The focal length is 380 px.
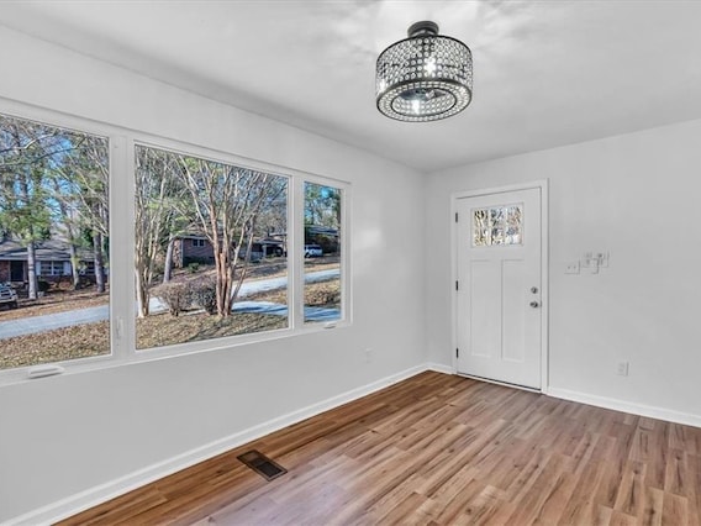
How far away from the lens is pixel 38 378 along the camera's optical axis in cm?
191

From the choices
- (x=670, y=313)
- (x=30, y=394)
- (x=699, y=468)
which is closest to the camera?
(x=30, y=394)

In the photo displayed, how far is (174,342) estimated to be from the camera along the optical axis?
2452mm

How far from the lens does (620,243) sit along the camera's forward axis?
122 inches

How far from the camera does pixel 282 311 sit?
3.06 meters

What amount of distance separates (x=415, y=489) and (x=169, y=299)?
187cm

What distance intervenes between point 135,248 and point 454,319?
321 centimetres

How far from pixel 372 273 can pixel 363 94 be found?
5.84 ft

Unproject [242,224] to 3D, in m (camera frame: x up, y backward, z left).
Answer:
(0.29, -2.80, 0.79)

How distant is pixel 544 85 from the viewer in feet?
7.50

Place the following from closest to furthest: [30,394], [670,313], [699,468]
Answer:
[30,394] < [699,468] < [670,313]

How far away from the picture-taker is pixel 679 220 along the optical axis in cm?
283

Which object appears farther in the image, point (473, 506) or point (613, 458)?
point (613, 458)

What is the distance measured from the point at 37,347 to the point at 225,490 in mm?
1231

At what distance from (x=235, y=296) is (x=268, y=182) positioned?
92 cm

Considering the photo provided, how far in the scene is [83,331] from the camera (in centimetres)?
210

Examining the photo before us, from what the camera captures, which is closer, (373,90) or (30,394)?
(30,394)

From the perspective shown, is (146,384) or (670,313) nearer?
(146,384)

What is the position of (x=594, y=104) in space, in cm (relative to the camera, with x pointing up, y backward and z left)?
(110, -253, -169)

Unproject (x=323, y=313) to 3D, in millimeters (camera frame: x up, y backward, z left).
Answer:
(-448, -3381, 234)

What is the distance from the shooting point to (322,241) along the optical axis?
3358mm

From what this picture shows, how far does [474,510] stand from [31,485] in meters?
2.17

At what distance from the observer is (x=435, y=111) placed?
73.7 inches
